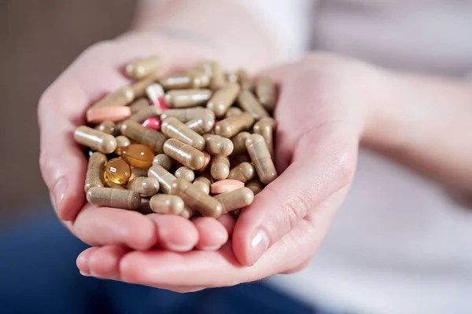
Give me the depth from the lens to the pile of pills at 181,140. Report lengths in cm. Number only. 33.0
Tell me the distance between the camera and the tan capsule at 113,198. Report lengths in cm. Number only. 29.7
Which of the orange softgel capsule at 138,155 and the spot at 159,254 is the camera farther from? orange softgel capsule at 138,155
